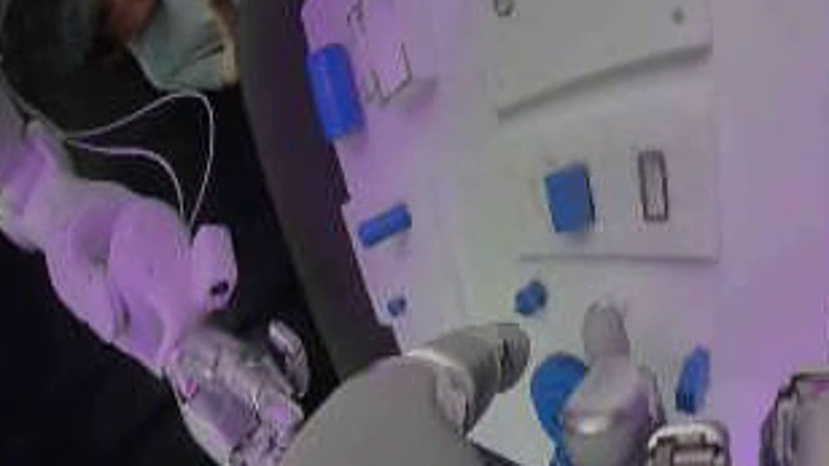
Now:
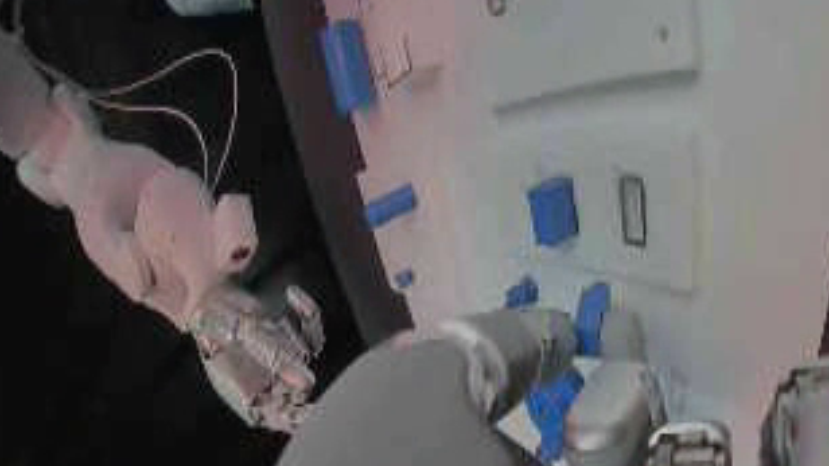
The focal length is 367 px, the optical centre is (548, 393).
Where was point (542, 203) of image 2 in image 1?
[556, 192]
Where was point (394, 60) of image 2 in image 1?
[390, 73]
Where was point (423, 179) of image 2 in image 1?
[419, 193]
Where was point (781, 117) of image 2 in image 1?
[788, 82]
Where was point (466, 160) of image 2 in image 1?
[469, 166]
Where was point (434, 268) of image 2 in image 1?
[430, 284]
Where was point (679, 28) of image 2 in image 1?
[694, 9]
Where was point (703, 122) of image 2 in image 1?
[716, 95]
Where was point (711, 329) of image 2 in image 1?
[734, 296]
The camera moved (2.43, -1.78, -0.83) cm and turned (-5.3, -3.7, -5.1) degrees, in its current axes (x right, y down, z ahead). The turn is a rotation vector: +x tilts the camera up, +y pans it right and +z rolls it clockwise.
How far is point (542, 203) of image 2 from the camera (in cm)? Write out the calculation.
Match in image 1: (556, 192)
Lens distortion: too large to triangulate
Depth by eye ≈ 14.8 cm
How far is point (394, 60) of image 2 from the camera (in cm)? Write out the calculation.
Match in image 1: (390, 73)
Lens distortion: too large to triangulate
Depth by eye ≈ 17.3 cm
